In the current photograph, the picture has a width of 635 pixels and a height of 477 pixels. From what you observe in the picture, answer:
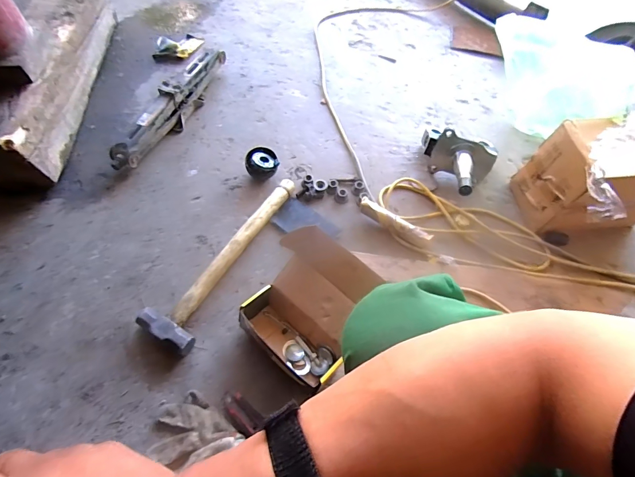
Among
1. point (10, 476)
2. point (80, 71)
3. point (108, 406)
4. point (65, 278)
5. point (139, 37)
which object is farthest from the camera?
point (139, 37)

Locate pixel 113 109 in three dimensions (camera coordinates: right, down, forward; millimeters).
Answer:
(-509, -321, 885)

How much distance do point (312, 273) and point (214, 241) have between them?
249 mm

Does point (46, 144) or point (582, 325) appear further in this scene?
point (46, 144)

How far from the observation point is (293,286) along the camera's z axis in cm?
59.4

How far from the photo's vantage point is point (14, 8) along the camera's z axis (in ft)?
2.179

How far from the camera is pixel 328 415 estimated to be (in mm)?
200

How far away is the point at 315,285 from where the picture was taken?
58.3cm

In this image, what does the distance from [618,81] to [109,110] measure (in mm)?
1146

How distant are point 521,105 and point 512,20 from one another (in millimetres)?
295

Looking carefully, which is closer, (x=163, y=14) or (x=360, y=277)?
(x=360, y=277)

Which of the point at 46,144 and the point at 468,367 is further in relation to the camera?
the point at 46,144

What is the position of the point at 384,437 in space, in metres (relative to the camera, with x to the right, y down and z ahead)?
(0.035, 0.104, 0.185)

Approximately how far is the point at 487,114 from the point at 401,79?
0.253m

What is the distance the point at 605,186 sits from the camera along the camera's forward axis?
579mm

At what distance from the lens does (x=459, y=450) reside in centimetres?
18.0

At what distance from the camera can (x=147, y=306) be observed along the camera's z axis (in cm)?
64.2

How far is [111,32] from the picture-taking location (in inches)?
39.50

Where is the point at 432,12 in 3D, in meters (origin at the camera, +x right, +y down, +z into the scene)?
(0.385, -0.751, 1.183)

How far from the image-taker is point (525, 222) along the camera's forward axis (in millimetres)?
779

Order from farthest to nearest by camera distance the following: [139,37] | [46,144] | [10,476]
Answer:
[139,37], [46,144], [10,476]

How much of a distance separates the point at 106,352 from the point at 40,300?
0.173m

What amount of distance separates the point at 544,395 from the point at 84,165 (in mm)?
912
